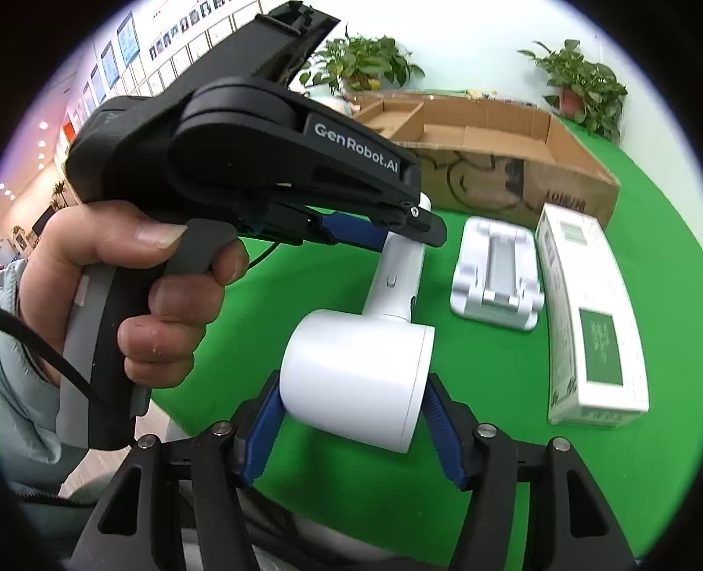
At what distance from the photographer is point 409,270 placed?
0.461 ft

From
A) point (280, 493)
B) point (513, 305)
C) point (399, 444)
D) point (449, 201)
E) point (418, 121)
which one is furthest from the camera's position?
point (418, 121)

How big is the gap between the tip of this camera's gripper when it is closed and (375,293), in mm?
43

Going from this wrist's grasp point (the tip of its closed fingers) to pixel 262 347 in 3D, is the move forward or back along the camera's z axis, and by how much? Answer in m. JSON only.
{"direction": "forward", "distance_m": 0.051}

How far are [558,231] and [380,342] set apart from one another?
0.172 m

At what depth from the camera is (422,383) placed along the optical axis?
0.090m

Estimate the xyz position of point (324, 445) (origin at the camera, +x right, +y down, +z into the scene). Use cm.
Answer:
(-1.6, 7.7, 13.2)

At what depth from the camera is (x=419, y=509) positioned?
0.102m

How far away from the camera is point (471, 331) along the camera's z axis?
161 millimetres

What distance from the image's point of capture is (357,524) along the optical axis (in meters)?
0.102

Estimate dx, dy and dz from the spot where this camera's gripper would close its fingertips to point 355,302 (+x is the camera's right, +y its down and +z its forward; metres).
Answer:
(0.000, -0.038, 0.062)

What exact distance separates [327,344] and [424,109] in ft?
1.769

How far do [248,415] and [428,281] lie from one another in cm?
15.3

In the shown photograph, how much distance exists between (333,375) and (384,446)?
0.037 metres

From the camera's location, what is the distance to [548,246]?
0.164m

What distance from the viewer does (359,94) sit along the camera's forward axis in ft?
1.467

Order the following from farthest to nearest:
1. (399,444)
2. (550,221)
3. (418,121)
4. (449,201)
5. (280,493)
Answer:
(418,121)
(449,201)
(550,221)
(280,493)
(399,444)

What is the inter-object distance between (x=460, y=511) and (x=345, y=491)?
60 mm

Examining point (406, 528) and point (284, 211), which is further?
point (284, 211)

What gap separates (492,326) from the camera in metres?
0.160

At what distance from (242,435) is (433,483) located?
97 mm

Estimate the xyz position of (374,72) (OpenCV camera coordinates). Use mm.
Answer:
(73, -835, 703)

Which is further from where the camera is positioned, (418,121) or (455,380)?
(418,121)

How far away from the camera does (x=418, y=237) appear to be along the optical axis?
14.2 centimetres

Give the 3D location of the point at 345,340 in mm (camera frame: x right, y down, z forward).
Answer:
(-3, 14, 102)

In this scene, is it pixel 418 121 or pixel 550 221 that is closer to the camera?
pixel 550 221

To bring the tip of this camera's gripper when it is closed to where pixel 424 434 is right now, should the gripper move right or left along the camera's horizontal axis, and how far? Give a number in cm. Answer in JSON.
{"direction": "right", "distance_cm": 3.6}
